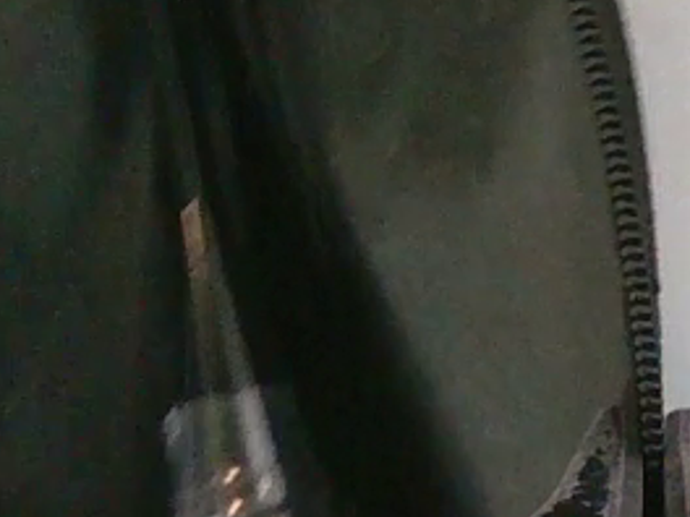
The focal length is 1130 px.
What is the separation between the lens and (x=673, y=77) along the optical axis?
0.314 metres

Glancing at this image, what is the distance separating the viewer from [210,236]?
0.736 feet

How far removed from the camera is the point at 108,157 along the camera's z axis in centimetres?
23.2

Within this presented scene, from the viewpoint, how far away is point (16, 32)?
23.4 cm

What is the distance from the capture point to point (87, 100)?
0.233m

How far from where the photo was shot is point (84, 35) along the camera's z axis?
23.3cm
